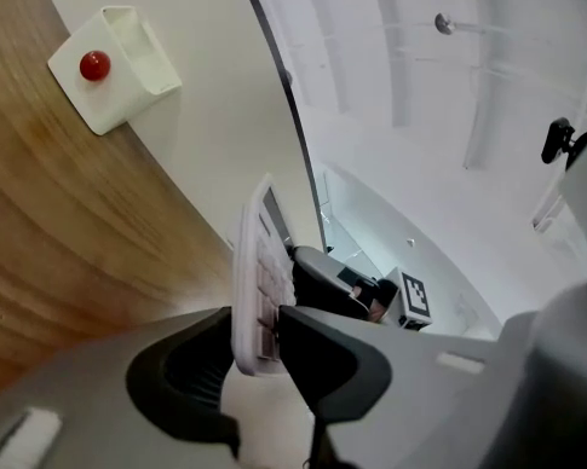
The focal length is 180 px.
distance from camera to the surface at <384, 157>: 268.9 centimeters.
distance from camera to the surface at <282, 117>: 28.9 centimeters.
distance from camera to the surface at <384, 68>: 209.4 centimeters.
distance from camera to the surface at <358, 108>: 307.5 centimeters.
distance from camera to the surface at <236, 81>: 21.6 centimeters.
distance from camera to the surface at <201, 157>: 27.6 centimeters.
